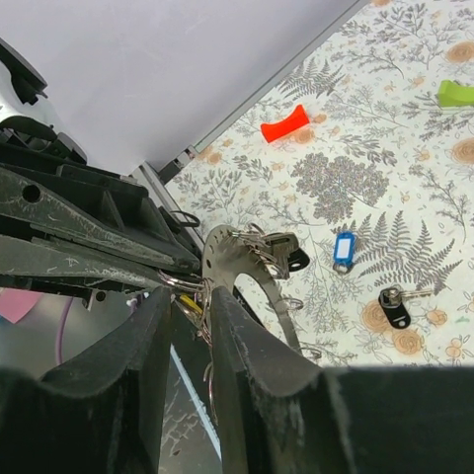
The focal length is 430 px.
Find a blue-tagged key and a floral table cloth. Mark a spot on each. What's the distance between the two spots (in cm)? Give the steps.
Blue-tagged key: at (344, 246), depth ≈ 54.1 cm
Floral table cloth: at (396, 172), depth ≈ 56.0 cm
Gap across the image ≈ 12.4 cm
Depth gap = 56.0 − 54.1 = 1.9 cm
Distance = √(gap across the image² + depth gap²) = √(12.4² + 1.9²) = 12.5 cm
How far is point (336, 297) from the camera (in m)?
0.52
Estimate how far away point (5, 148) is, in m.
0.21
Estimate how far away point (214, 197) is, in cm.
73.0
